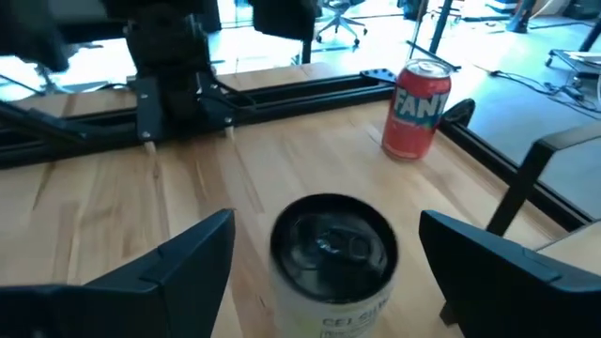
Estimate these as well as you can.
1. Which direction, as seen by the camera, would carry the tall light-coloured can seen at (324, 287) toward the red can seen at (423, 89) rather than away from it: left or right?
right
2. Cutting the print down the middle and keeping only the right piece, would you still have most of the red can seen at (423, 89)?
yes
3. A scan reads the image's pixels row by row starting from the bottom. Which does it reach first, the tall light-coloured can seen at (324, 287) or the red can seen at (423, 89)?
the tall light-coloured can
